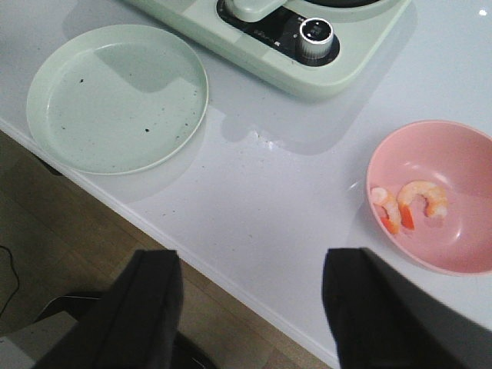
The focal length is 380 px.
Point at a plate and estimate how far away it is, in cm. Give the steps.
Pixel: (118, 98)
Edge pixels: (27, 99), (207, 99)
Size in the image = 207 - 27 = 180 px
Real size ≈ 18.5 cm
Distance = focal length × real size / size in the image = 380 × 18.5 / 180 = 39.1 cm
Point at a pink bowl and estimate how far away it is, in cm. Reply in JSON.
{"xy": [448, 154], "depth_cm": 35.5}
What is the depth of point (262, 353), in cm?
103.0
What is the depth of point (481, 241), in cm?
33.0
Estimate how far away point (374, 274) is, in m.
0.10
